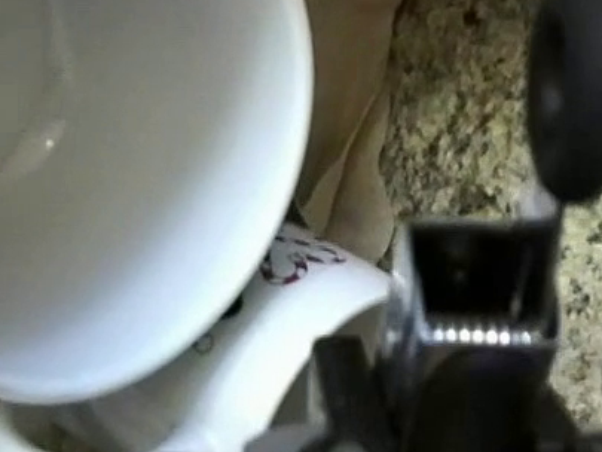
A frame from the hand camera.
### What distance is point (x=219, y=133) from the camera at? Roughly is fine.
approximately 28 cm

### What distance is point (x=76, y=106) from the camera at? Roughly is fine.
approximately 30 cm

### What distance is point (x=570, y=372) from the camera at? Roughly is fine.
approximately 37 cm

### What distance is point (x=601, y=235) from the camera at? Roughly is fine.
approximately 37 cm

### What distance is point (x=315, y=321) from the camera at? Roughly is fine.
approximately 29 cm

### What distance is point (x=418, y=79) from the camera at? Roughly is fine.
approximately 41 cm

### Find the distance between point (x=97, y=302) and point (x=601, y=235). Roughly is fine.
approximately 18 cm

